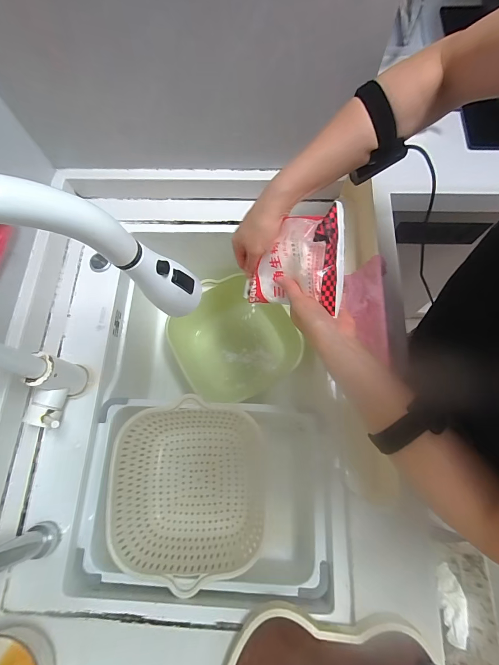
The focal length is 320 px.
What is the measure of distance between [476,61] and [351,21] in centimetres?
19.4

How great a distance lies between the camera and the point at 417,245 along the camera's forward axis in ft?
2.65

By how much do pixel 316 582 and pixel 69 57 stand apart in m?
0.81

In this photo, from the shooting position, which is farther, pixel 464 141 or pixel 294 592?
pixel 464 141

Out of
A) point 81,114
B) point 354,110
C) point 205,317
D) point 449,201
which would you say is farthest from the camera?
point 205,317

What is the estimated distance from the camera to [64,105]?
1.685 feet

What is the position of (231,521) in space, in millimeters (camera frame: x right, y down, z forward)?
(-29, 312, 537)

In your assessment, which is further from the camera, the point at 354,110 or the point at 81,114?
the point at 81,114

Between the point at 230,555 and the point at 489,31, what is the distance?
0.66 meters

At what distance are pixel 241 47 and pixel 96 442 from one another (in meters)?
0.59

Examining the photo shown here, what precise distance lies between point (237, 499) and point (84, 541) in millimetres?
231

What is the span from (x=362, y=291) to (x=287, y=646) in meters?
0.45

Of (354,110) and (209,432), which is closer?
(354,110)

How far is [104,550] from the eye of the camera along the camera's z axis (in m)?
0.46

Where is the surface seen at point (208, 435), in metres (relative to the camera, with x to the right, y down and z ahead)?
(-0.073, 0.183, 0.578)

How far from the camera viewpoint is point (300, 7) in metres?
0.37

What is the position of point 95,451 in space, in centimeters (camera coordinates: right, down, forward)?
(-23.8, 18.4, 50.2)

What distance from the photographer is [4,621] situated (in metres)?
0.41

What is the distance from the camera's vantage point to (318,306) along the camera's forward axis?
37.6 cm

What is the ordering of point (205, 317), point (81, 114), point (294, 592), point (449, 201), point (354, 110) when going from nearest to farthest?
1. point (354, 110)
2. point (294, 592)
3. point (81, 114)
4. point (449, 201)
5. point (205, 317)

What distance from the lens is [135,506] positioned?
0.52 meters

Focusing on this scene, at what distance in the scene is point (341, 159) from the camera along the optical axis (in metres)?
0.36

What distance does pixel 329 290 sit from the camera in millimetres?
370
